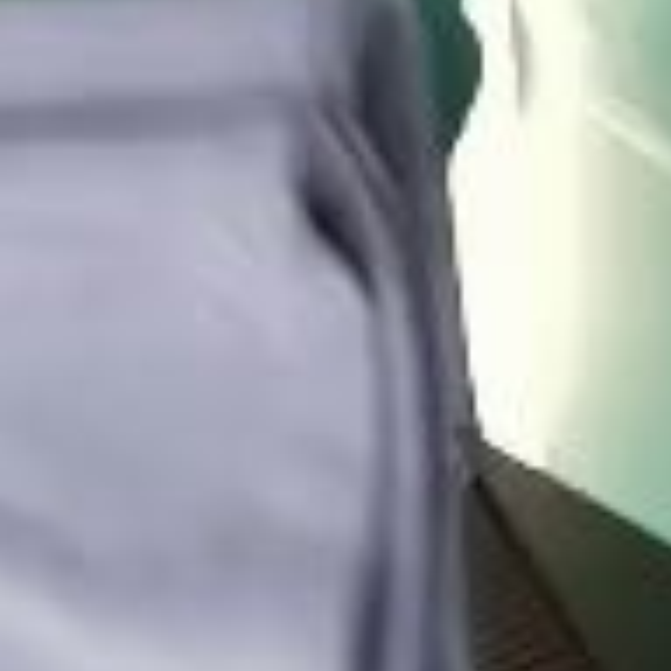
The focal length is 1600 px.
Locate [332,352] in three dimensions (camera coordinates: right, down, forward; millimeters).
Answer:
(-1, 3, 259)

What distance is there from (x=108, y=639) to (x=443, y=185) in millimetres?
117

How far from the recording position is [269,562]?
0.923 feet

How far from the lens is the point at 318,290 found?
25.6cm

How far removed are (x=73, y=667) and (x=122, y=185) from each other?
102mm

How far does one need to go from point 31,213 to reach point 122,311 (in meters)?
0.02

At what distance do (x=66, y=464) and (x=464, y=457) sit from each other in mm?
141

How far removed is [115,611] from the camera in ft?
0.98

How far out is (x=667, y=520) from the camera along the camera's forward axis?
0.25 metres

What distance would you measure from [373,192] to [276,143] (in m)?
0.02

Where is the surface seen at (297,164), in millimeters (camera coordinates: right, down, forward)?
(-6, -26, 249)

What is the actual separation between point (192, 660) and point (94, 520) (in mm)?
31

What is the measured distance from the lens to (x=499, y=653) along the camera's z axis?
0.508ft

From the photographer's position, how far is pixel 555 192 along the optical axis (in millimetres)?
238

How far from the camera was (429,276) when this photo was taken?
0.813 feet

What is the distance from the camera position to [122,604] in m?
0.30

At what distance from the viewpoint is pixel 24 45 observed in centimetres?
26.0

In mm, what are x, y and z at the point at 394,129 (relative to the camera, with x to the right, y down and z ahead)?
(9, -31, 241)
